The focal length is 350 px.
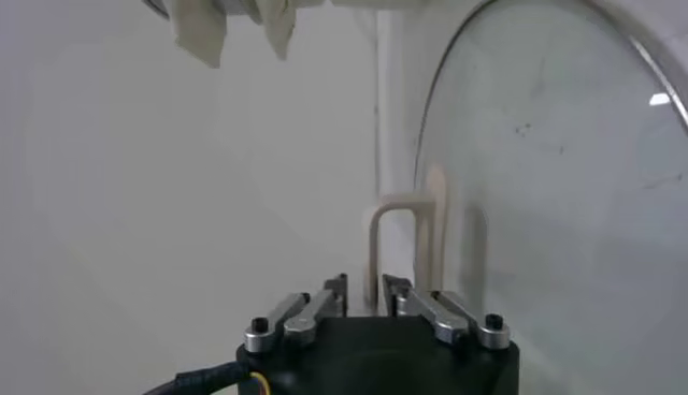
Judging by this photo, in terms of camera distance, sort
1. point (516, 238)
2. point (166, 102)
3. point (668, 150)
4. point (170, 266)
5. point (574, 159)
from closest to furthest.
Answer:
1. point (668, 150)
2. point (574, 159)
3. point (516, 238)
4. point (166, 102)
5. point (170, 266)

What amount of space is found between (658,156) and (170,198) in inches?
25.62

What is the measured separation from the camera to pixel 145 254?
0.63m

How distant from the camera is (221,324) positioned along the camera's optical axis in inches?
25.85

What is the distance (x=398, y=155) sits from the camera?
45.8 centimetres

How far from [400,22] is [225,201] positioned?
0.41 metres

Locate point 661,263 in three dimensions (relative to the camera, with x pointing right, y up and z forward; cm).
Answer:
(9.0, -1.8, 10.0)

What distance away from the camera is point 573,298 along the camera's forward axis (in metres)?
0.14

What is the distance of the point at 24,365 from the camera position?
640mm

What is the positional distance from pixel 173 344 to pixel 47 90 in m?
0.48

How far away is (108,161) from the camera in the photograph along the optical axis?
1.959 ft

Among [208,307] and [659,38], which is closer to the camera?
[659,38]

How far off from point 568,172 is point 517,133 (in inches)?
1.60

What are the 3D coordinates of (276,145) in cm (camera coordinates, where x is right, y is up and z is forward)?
(-12.2, 9.6, 61.2)

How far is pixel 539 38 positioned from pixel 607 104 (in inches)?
2.02

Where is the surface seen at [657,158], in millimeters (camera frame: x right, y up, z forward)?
(89, 12, 100)

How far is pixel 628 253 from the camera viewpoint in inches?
4.37

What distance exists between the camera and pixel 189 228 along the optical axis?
24.60 inches

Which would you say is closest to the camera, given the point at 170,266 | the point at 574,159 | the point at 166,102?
the point at 574,159

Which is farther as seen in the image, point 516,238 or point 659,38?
point 516,238

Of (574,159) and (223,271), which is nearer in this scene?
(574,159)

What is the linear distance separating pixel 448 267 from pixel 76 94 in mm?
647

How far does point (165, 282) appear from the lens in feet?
2.09
